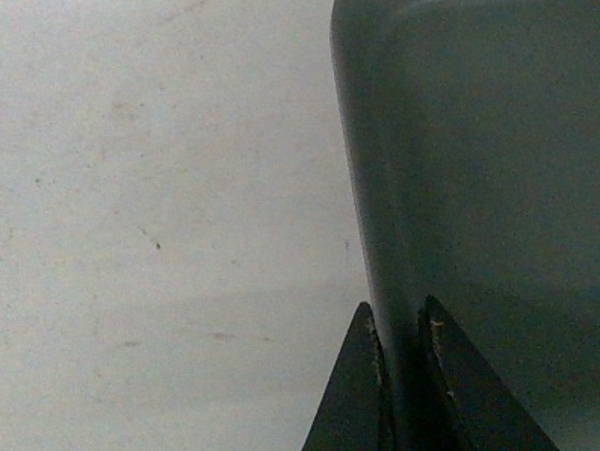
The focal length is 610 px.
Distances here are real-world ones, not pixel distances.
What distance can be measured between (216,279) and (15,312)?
0.125 feet

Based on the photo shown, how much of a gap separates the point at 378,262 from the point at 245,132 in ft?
0.153

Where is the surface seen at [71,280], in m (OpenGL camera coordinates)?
(-0.045, -0.011, -0.123)

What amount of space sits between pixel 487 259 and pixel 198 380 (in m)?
0.058

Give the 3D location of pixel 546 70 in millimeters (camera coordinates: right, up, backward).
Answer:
(57, 36, -136)

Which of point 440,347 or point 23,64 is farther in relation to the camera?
point 23,64

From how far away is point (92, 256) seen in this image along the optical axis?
4.94 inches

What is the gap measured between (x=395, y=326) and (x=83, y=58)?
0.103 meters

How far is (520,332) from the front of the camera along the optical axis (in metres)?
0.106

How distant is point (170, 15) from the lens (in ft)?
0.521

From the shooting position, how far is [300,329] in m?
0.115

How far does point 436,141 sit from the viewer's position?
129 mm

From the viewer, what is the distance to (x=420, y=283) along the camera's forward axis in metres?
0.113

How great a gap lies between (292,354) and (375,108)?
57 millimetres

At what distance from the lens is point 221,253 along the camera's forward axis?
0.408 ft

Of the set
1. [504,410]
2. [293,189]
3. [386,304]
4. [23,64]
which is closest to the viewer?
[504,410]

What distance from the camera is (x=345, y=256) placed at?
12.0cm

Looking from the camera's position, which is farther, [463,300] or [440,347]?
[463,300]

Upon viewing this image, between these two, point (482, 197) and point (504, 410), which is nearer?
point (504, 410)

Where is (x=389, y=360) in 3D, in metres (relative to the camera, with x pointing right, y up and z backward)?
(0.014, -0.021, -0.096)

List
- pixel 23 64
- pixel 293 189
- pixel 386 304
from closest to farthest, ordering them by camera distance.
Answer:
pixel 386 304
pixel 293 189
pixel 23 64

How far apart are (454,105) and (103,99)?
0.268 ft

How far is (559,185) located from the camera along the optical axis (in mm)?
121
